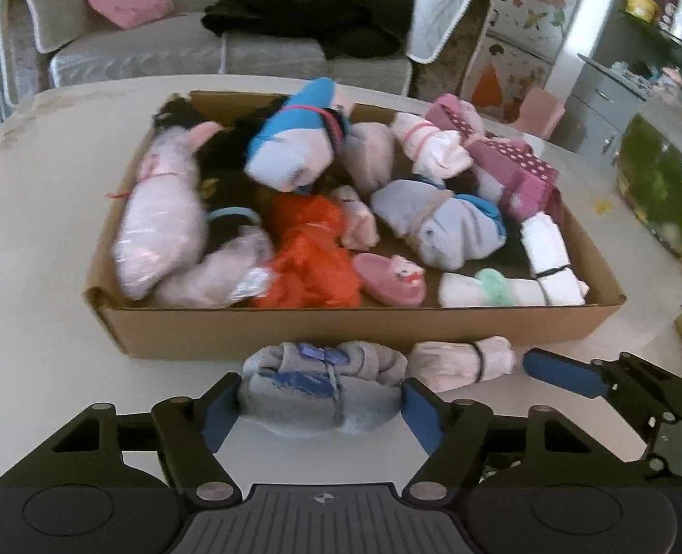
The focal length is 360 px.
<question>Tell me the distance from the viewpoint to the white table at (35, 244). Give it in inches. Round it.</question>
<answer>7 in</answer>
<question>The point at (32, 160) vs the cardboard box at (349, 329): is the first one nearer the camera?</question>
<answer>nope</answer>
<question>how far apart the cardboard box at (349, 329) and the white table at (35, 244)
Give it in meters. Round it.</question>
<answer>0.23 m</answer>
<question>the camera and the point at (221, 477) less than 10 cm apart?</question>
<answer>yep</answer>
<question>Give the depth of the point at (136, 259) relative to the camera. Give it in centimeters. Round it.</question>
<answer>13 cm</answer>
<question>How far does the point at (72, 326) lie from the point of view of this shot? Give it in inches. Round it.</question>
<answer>6 in</answer>
